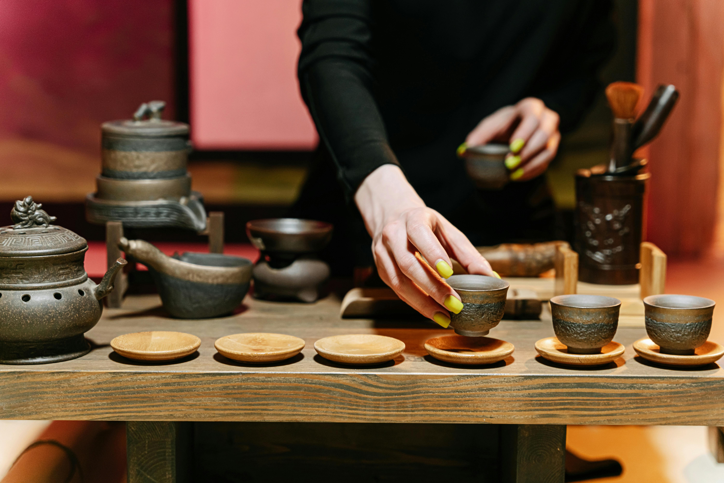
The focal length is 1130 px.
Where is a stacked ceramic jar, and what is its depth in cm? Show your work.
Location: (146, 174)
Edge pixels: (139, 108), (153, 226)
Span in the image = √((153 − 139)² + (226 − 108)²) = 119 px
Real span ≈ 12.5 cm
Distance = focal length × real span ÷ span in the image = 1130 × 12.5 ÷ 119 = 118.7 cm
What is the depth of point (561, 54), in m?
1.452
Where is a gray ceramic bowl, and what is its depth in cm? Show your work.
Location: (201, 291)
Edge pixels: (158, 294), (250, 278)
Span in the image = √((250 − 158)² + (294 − 278)²) = 93 px
Real span ≈ 9.2 cm
Distance = focal length × real span ÷ span in the image = 1130 × 9.2 ÷ 93 = 111.8 cm
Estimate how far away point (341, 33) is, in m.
1.212
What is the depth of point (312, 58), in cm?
121.3
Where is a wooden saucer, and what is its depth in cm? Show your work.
Location: (468, 349)
Edge pixels: (425, 347), (514, 350)
Span in the image = √((514 − 425)² + (350 − 347)²) = 89 px
Real span ≈ 7.8 cm
Distance = focal length × real span ÷ span in the image = 1130 × 7.8 ÷ 89 = 99.0 cm
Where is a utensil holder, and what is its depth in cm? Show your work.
Location: (608, 226)
Edge pixels: (608, 284), (609, 175)
Span in the image = √((609 − 608)² + (284 − 175)²) = 109 px
Real span ≈ 11.3 cm
Distance = focal length × real span ÷ span in the image = 1130 × 11.3 ÷ 109 = 117.1 cm
